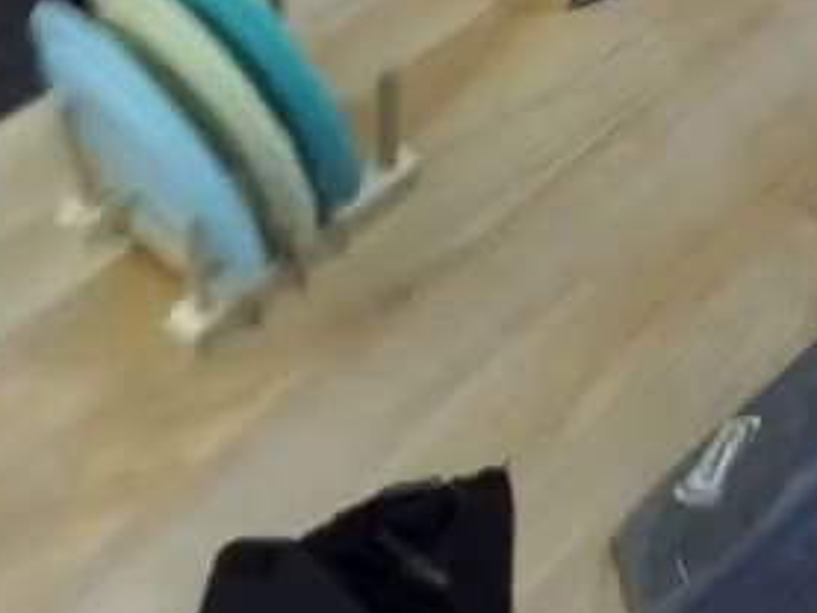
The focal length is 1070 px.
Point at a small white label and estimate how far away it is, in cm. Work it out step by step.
Location: (697, 493)
Edges: (687, 504), (753, 417)
Apparent span = √((753 - 687)² + (504 - 417)²) = 109 px
Actual span ≈ 3.7 cm
Distance from the camera = focal length · actual span / apparent span = 1070 · 3.7 / 109 = 36.3 cm
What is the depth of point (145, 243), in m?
0.437
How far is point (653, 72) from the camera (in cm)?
52.7
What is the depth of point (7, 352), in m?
0.413
